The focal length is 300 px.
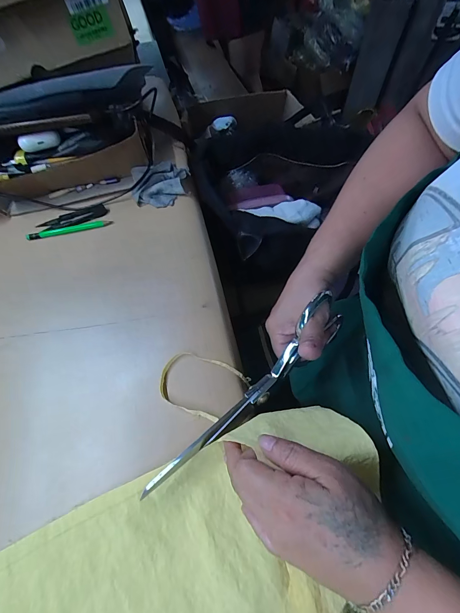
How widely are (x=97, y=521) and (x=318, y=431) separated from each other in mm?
192

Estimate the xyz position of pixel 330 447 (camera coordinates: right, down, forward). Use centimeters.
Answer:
(7.4, 10.3, 22.2)

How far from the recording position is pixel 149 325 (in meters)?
0.338

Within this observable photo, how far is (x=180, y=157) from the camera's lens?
0.493 meters

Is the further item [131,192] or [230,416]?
[131,192]

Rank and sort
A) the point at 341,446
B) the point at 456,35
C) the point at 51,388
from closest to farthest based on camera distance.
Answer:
the point at 341,446 → the point at 51,388 → the point at 456,35

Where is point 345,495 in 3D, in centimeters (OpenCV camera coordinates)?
(6.8, 11.2, 17.8)

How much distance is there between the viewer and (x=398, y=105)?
1.671 meters

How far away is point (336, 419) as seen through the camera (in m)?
0.250

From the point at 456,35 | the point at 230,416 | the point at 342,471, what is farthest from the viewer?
the point at 456,35

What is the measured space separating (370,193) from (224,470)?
287mm

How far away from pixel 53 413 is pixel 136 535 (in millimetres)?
136

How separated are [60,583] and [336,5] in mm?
2466

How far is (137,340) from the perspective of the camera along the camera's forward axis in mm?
328

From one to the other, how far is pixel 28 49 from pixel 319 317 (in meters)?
0.481

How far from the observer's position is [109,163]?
1.423ft

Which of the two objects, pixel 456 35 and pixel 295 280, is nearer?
pixel 295 280

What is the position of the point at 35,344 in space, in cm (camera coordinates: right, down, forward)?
(-21.5, 4.2, 33.3)

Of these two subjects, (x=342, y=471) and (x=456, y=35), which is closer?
(x=342, y=471)

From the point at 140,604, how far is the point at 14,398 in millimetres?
212

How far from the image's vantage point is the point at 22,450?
27.9 cm

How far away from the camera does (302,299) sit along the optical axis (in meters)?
0.280

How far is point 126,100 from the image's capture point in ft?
1.450
